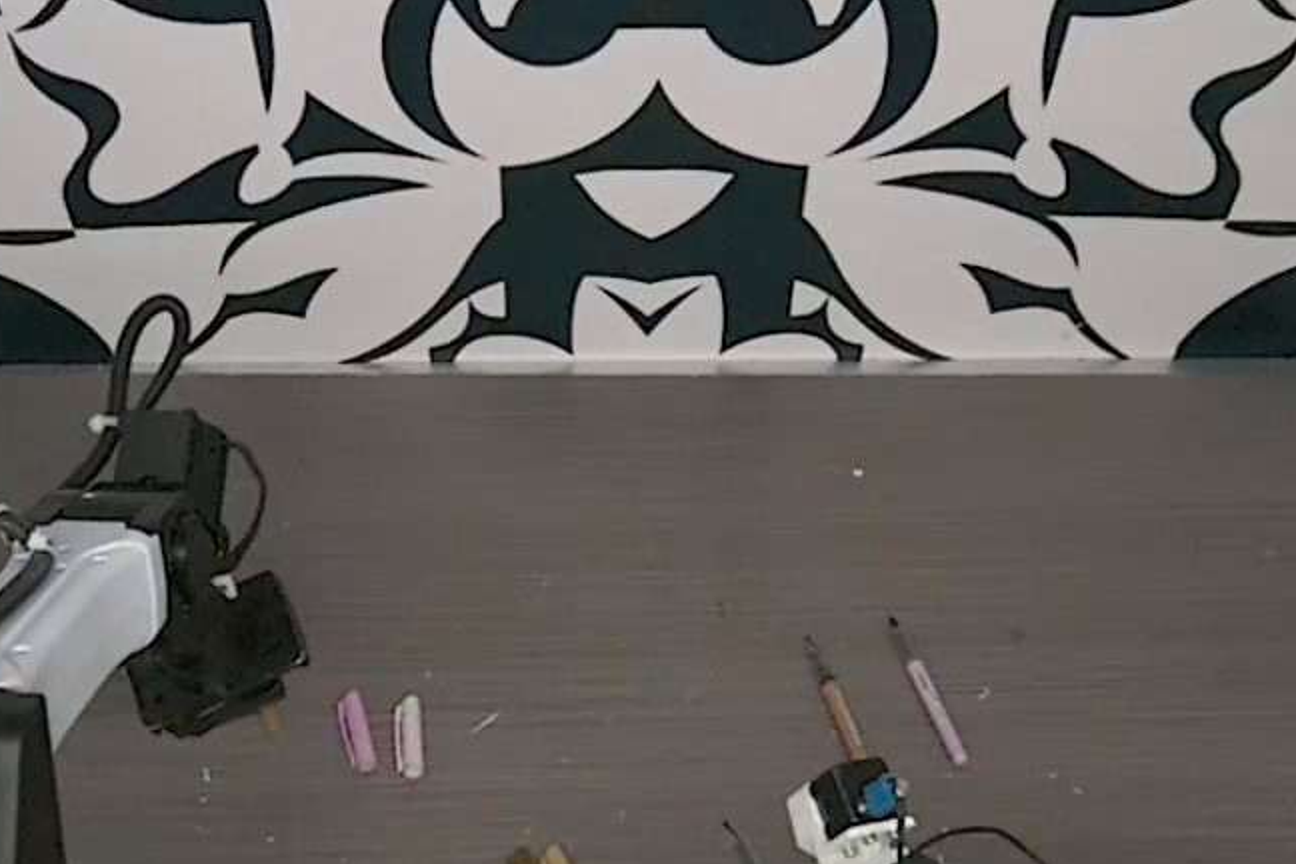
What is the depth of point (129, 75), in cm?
106.7
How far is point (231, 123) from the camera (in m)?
1.10
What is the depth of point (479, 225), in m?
1.18
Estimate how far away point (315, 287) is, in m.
1.22
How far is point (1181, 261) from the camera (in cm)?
119.8
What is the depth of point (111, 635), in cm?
67.2
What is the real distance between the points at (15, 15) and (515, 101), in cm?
34.6
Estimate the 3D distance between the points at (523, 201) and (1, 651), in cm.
66.9
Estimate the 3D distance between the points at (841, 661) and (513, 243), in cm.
40.9
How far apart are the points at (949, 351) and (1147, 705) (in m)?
0.37
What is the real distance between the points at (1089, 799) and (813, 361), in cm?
44.6
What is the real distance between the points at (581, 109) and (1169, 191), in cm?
45.4
